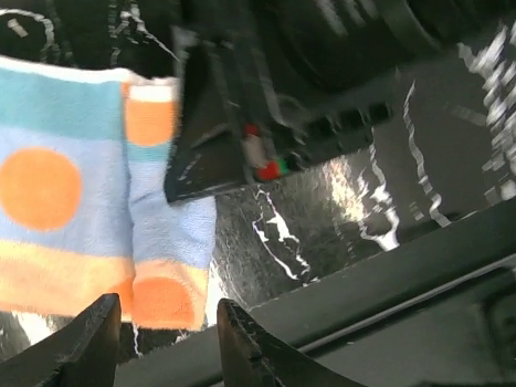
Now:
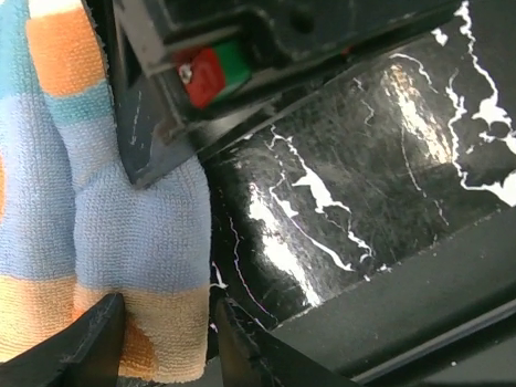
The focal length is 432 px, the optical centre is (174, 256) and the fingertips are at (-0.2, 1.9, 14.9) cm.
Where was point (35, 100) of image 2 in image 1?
[115, 144]
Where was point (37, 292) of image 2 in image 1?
[93, 264]
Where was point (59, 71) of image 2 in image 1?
[144, 131]
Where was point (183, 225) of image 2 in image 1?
[200, 232]
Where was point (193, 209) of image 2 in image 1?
[208, 224]
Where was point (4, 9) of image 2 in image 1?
[102, 87]
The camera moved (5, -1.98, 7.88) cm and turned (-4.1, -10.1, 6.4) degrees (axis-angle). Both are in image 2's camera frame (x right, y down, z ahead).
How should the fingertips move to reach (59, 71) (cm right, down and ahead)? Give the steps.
In image 1: (144, 131)
Lens distortion: small
With the camera's turn undone = (144, 131) rotated by (4.1, 10.1, -6.4) degrees = (205, 97)
Parallax in x = 205 - 59 = 146 px
Pixels from centre = 205 - 174 = 31 px
Depth = (focal length * move right - pixels from centre * move ahead) / parallax = (432 * 5 - 31 * 7.88) / 146 = (2160 - 244.28) / 146 = 1915.72 / 146 = 13.1 cm
Right of the camera = (x - centre x) * depth / focal length = (59 - 174) * 13.1 / 432 = -3.5 cm
Down from the camera = (y - centre y) * depth / focal length = (71 - 256) * 13.1 / 432 = -5.6 cm
Offset = (right, down, depth) - fingertips = (-3.5, -5.6, 13.1) - (-0.2, 1.9, 14.9) = (-3.3, -7.5, -1.8) cm
If I closed now, would that point be between the fingertips? no
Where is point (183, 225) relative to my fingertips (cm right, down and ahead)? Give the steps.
In image 1: (200, 232)
Lens distortion: small
With the camera's turn undone = (200, 232) rotated by (4.1, 10.1, -6.4) degrees = (274, 193)
Parallax in x = 274 - 183 = 91 px
Pixels from centre = 274 - 174 = 100 px
Depth = (focal length * move right - pixels from centre * move ahead) / parallax = (432 * 5 - 100 * 7.88) / 91 = (2160 - 788) / 91 = 1372 / 91 = 15.1 cm
Right of the camera = (x - centre x) * depth / focal length = (183 - 174) * 15.1 / 432 = 0.3 cm
Down from the camera = (y - centre y) * depth / focal length = (225 - 256) * 15.1 / 432 = -1.1 cm
Offset = (right, down, depth) - fingertips = (0.3, -1.1, 15.1) - (-0.2, 1.9, 14.9) = (0.5, -3.0, 0.2) cm
If I closed now, would that point be between the fingertips? no
